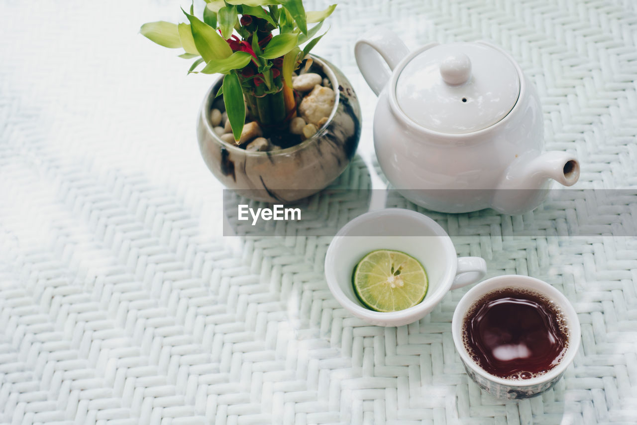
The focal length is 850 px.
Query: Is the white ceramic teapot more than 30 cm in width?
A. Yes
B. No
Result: B.
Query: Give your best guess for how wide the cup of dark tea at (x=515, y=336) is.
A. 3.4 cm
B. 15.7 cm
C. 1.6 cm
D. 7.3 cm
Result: D.
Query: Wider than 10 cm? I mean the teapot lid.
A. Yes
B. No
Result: B.
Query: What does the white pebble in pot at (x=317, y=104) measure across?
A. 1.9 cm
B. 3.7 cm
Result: A.
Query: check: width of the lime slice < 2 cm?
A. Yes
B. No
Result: B.
